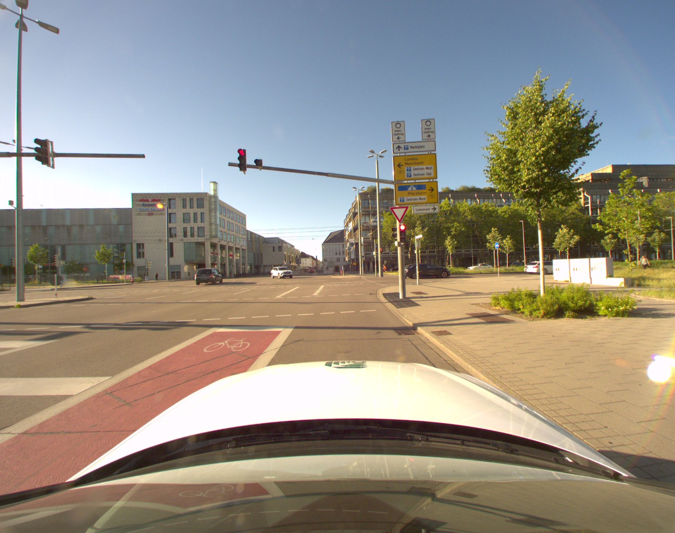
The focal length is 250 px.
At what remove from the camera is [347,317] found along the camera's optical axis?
757cm

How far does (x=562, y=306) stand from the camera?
6394 millimetres

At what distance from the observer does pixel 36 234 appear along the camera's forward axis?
192 ft

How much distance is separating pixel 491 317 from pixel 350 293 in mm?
8206

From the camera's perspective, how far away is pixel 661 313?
5.80m

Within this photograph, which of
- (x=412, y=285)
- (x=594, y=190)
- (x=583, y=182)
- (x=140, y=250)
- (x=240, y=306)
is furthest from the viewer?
(x=594, y=190)

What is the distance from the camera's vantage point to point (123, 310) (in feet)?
31.3

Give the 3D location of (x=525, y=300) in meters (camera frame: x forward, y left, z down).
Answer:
(6.67, -4.85, 0.92)

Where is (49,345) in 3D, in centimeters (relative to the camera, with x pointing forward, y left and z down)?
(518, 602, 163)

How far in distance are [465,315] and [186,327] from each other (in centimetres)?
751

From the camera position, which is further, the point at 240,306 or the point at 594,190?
the point at 594,190

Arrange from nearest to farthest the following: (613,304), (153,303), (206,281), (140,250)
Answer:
(613,304)
(153,303)
(206,281)
(140,250)

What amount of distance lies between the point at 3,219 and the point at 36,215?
7.08 metres

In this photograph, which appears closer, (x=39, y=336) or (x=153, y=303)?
(x=39, y=336)

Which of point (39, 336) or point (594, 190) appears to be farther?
point (594, 190)

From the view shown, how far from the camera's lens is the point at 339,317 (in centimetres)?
751

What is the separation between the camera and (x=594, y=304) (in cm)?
621

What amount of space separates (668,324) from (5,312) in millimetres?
19531

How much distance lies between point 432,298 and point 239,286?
17.4m

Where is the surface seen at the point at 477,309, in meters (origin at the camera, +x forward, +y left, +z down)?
(7.64, -4.10, 1.33)

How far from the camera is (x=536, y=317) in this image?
6242 millimetres

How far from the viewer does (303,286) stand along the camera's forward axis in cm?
1975

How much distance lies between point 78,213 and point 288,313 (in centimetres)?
8022
